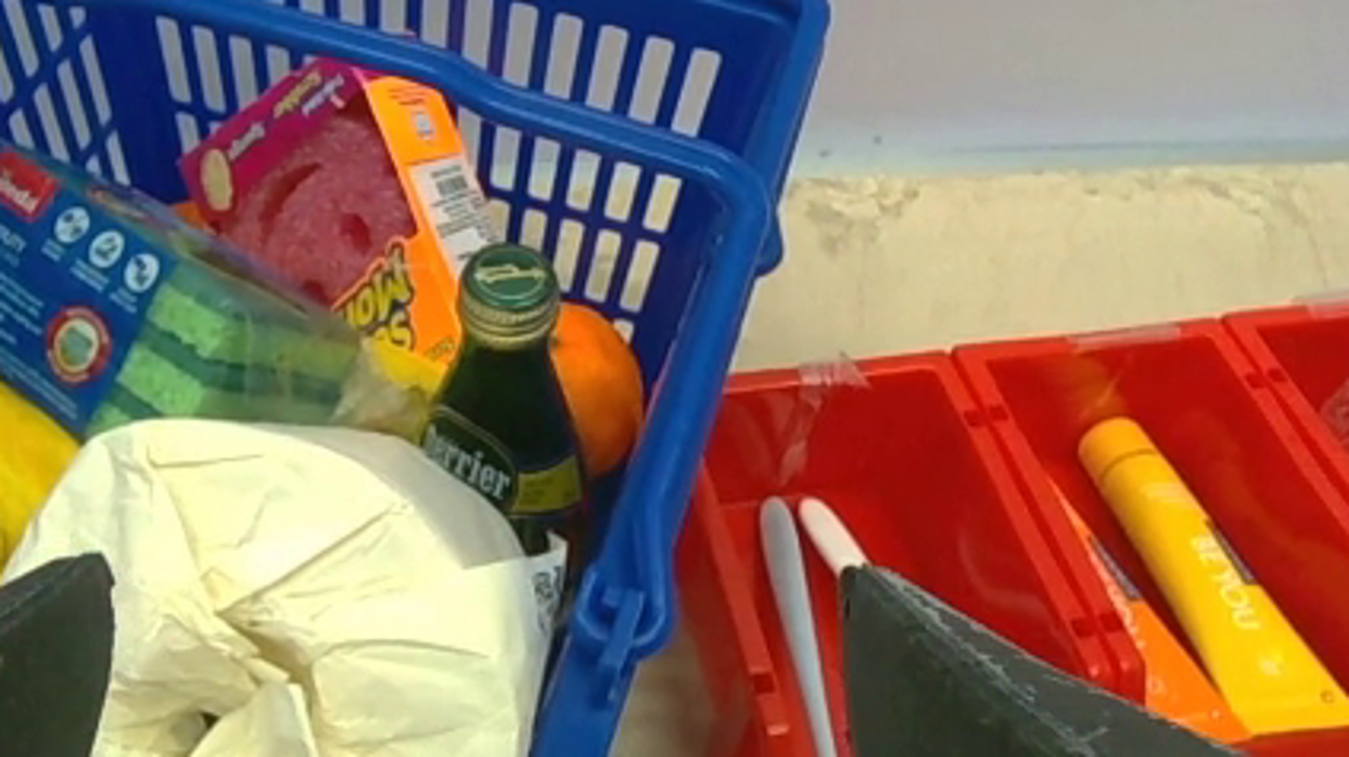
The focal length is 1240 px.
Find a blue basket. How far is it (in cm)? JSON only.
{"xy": [622, 71], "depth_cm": 43.5}
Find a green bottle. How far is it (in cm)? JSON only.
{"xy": [501, 430], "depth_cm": 36.2}
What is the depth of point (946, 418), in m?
0.469
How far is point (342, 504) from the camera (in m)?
0.240
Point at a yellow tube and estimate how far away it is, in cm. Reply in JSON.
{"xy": [1271, 675], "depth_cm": 43.6}
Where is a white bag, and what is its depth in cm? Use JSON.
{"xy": [322, 685], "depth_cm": 23.2}
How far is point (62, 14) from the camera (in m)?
0.459
